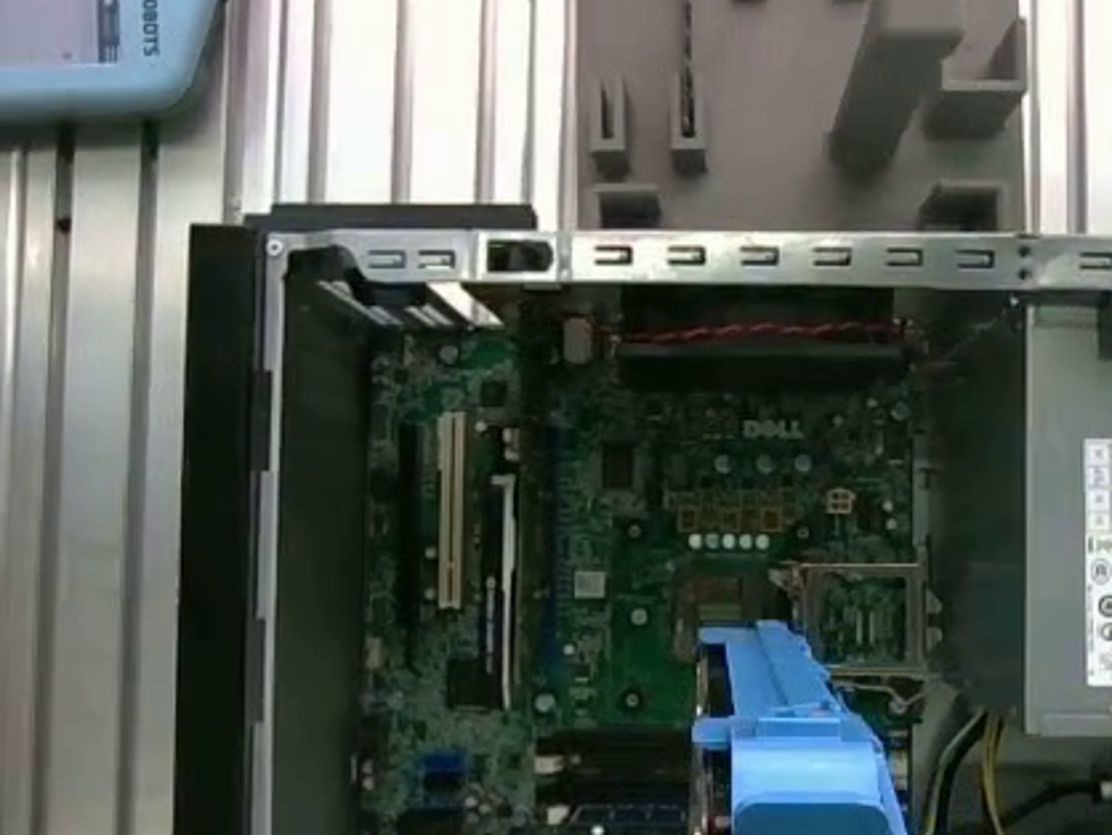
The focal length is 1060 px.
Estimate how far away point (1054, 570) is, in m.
0.330
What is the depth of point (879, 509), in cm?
46.9
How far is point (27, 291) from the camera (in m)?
0.492
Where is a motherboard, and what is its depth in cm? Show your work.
Position in the image: (573, 511)
Opposite edges: (368, 594), (924, 612)
Apparent span = √((924 - 368)² + (612 - 594)²) = 556 px
True span ≈ 24.4 cm
Distance from the camera = focal length · true span / apparent span = 1060 · 24.4 / 556 = 46.5 cm
